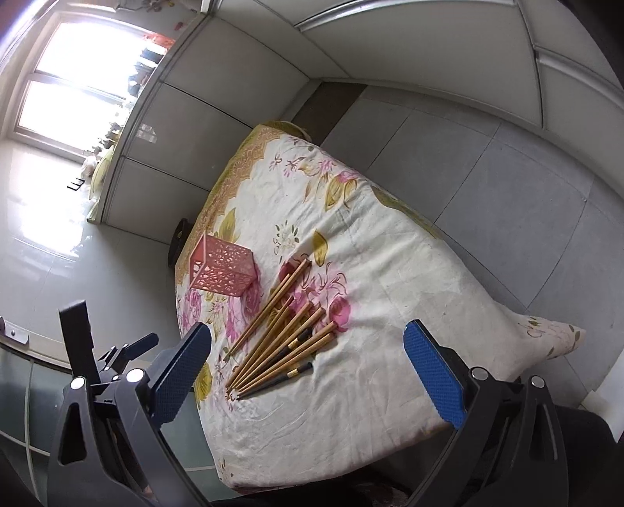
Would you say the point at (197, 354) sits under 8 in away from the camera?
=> yes
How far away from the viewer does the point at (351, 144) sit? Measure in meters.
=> 0.795 m
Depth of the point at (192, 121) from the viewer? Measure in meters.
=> 0.919 m
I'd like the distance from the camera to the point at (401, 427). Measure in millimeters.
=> 170 mm
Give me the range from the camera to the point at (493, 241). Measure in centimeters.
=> 40.3 cm
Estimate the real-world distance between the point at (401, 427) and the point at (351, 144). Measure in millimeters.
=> 846 mm
